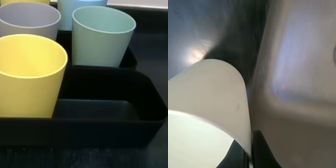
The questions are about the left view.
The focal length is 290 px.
the tray at pixel 109,111 vs point 37,148 nearer	Point 37,148.
depth to point 29,112	25.9 cm.
farther object (point 113,60 | point 138,40)	Point 138,40.
